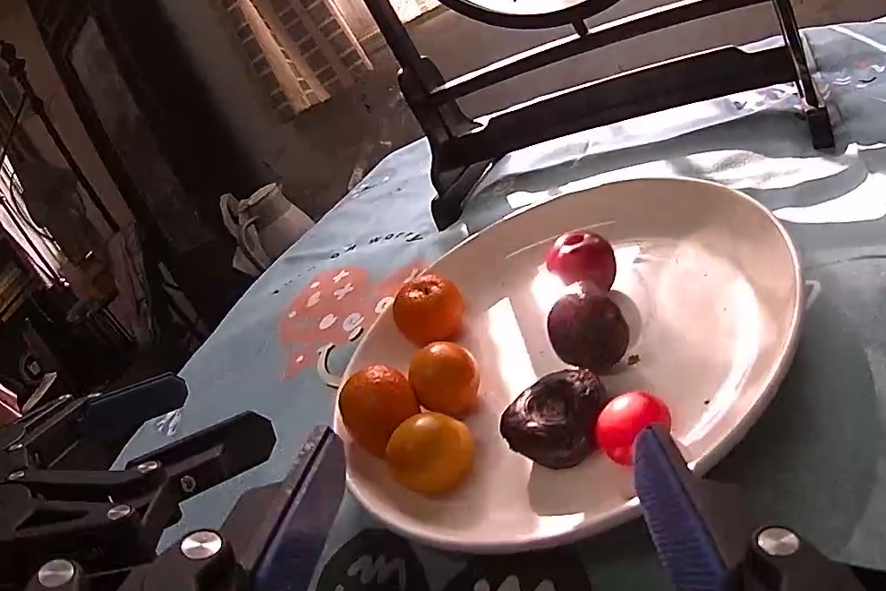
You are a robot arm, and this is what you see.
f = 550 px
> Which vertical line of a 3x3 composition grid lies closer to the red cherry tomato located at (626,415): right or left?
right
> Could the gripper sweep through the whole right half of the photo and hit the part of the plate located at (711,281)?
yes
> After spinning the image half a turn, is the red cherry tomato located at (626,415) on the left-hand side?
yes
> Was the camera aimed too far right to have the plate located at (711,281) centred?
no
